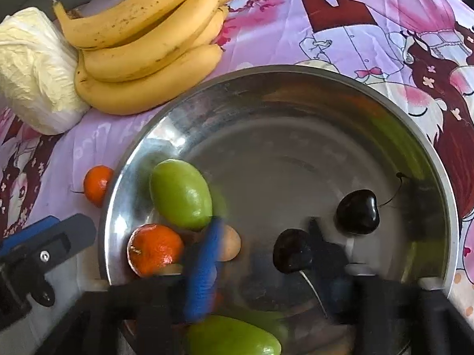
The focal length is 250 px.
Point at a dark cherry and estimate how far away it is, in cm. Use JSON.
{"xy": [358, 216], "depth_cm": 13.6}
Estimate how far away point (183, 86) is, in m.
0.231
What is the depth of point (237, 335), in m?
0.110
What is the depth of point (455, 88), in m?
0.174
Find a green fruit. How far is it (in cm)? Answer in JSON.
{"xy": [180, 196], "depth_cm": 15.0}
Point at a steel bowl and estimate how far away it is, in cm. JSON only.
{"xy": [279, 141], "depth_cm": 18.9}
